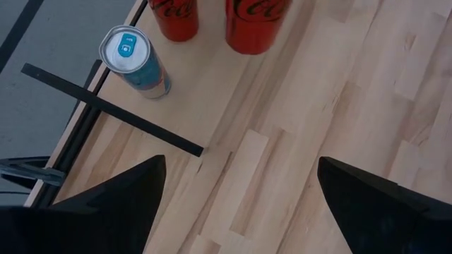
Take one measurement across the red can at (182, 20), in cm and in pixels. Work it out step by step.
Real span ≈ 6.0 cm
Edges: (157, 20), (198, 20)
Apparent span = 198 − 157 = 41 px
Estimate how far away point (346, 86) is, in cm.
43.2
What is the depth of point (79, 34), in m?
1.26
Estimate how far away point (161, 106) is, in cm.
36.6
